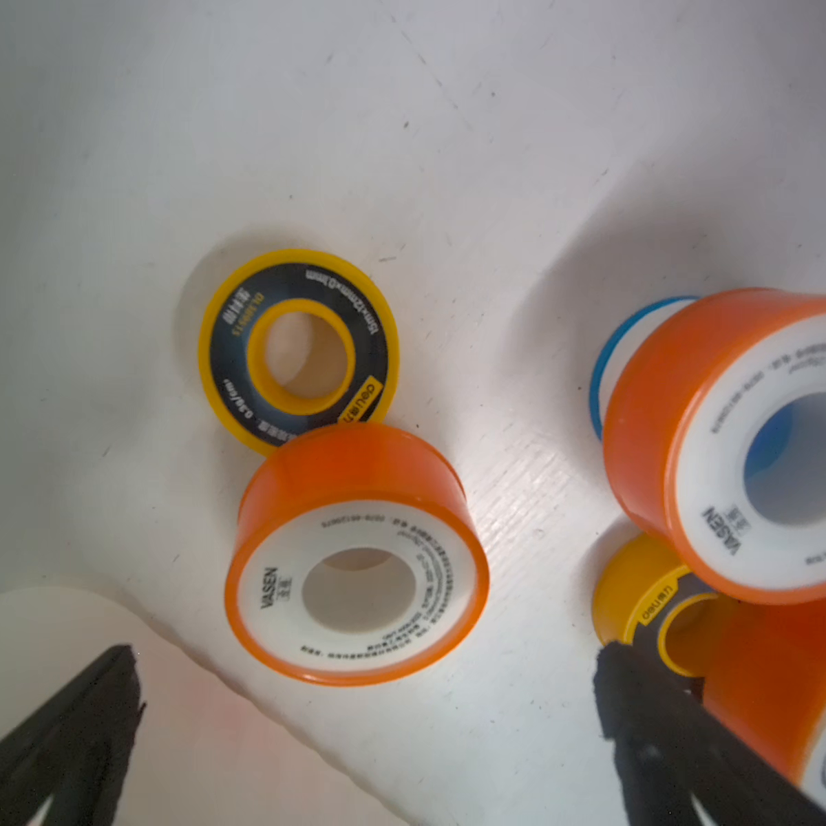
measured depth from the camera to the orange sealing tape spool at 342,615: 0.13 m
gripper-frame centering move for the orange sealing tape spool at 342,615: 0.01 m to the left, 0.02 m down
